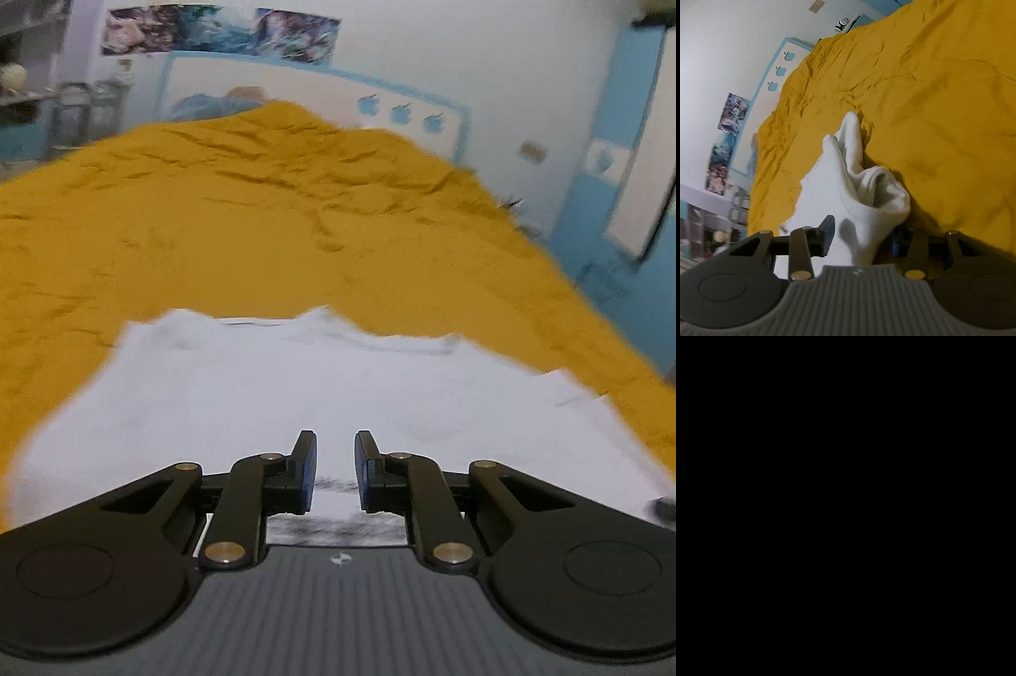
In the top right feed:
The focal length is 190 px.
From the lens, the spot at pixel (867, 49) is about 463 mm away.
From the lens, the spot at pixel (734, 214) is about 1850 mm away.
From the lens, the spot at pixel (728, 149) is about 1886 mm away.
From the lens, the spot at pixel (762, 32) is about 1407 mm away.
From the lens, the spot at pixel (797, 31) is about 1487 mm away.
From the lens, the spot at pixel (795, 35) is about 1505 mm away.
